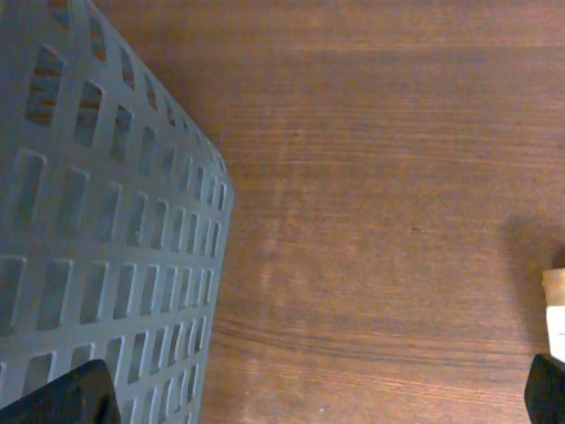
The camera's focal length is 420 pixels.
**Going 4 centimeters along the direction the fingers point: short of the grey basket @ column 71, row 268 still?
A: No
B: Yes**
B: Yes

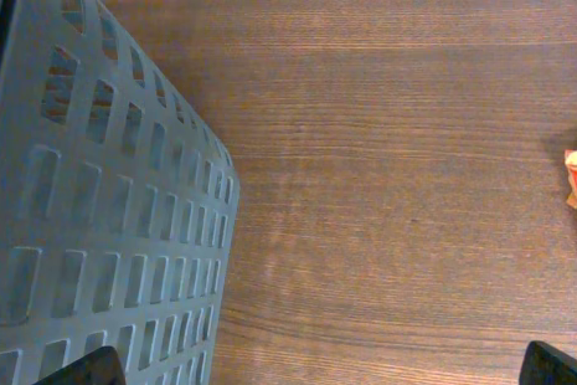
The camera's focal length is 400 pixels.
**Going 9 centimeters along the direction the fingers point: short of the grey slotted basket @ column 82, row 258 still?
A: Yes
B: No**
B: No

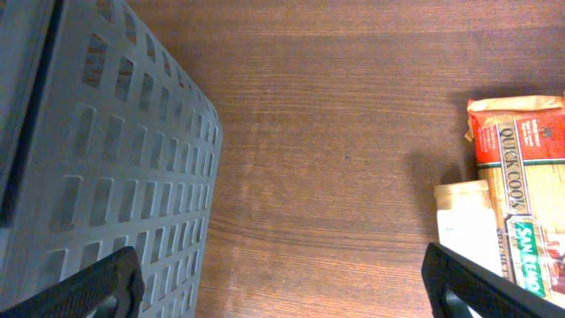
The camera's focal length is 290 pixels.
**Going 20 centimeters along the direction the fingers point: short of the grey basket @ column 116, row 179 still?
A: No
B: Yes**
A: No

